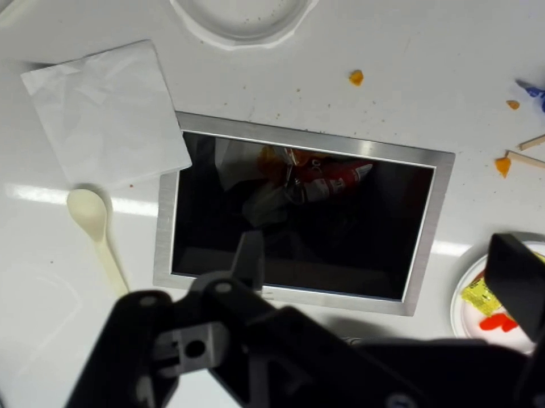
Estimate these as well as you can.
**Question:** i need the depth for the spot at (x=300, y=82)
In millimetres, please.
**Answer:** 392 mm

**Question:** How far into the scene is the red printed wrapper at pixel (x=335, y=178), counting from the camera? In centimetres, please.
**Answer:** 70.3 cm

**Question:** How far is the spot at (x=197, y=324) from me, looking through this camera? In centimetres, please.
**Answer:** 11.3 cm

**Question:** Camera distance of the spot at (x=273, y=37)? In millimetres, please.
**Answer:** 374 mm

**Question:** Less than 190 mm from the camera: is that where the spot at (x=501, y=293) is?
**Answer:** yes

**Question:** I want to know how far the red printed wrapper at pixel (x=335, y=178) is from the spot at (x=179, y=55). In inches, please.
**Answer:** 15.0 in

